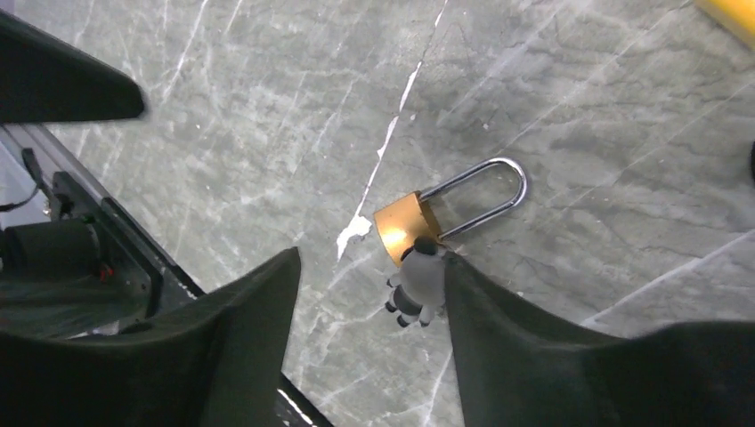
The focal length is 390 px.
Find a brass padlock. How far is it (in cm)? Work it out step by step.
Location: (404, 220)
Endpoints: (382, 240), (522, 170)
Size in pixels = sqrt((522 - 382)^2 + (240 - 170)^2) = 157 px
Real size ≈ 7.1 cm
Distance = focal length * real size / size in pixels = 390 * 7.1 / 157 = 17.6 cm
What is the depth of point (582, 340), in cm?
6.4
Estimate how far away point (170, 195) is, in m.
0.309
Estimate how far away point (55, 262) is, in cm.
32.7
